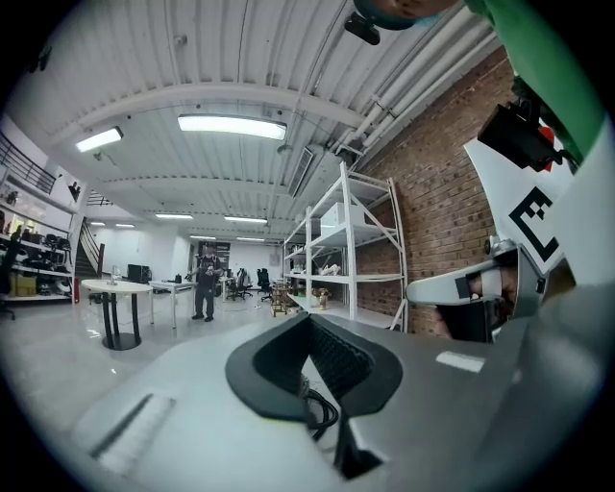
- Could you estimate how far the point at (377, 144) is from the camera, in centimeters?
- About 149.0 cm
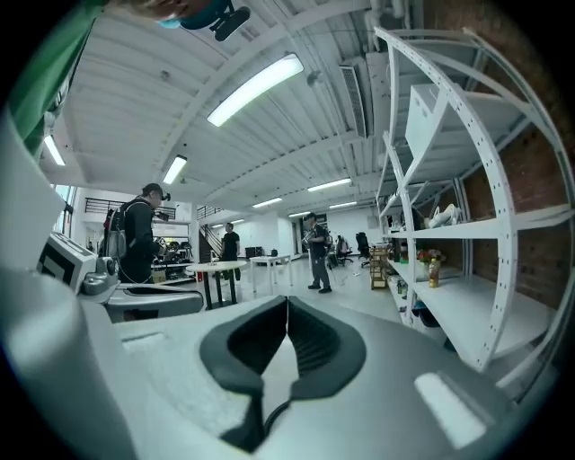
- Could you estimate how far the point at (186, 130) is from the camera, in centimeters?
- About 158.6 cm
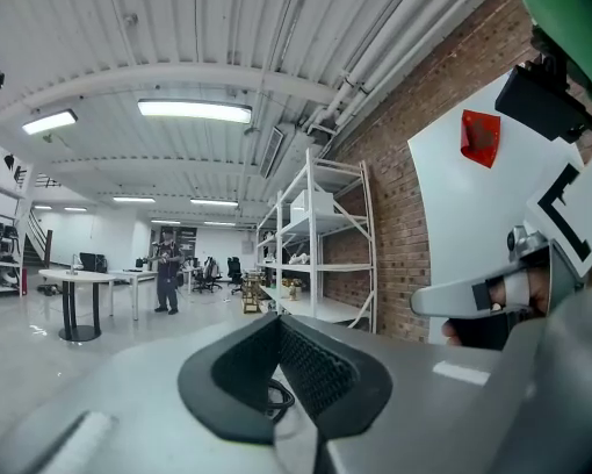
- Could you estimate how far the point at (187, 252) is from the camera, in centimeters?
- About 508.0 cm
